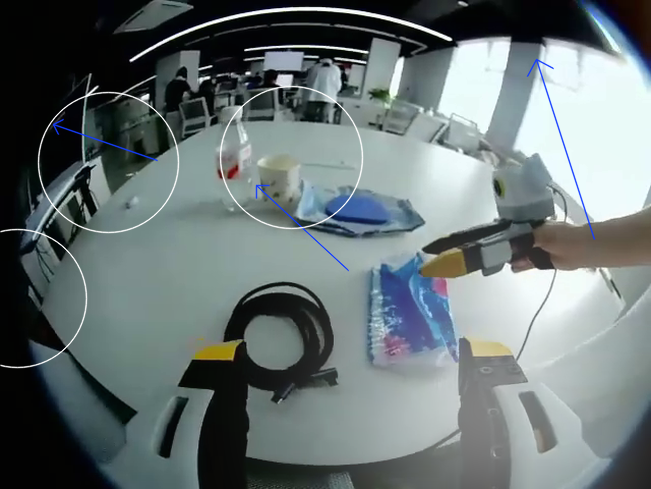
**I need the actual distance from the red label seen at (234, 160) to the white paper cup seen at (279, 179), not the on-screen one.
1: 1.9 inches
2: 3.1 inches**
2

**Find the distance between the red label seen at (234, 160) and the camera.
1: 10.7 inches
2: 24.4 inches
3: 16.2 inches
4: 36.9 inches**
1

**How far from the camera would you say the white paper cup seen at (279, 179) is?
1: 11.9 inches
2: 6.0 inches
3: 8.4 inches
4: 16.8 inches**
1

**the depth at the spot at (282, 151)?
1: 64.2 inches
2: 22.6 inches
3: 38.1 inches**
2

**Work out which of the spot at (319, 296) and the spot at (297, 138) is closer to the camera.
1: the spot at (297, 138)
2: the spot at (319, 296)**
2

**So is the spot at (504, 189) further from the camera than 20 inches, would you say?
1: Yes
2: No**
2

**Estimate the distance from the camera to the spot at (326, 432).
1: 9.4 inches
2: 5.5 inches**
2

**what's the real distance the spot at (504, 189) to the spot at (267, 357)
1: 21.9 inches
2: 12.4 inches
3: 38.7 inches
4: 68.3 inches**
2

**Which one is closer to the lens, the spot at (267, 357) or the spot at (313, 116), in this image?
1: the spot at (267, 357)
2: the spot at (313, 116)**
1

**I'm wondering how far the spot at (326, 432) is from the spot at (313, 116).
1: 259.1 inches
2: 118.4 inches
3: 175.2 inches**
2

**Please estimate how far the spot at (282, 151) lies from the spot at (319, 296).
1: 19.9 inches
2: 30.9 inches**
1

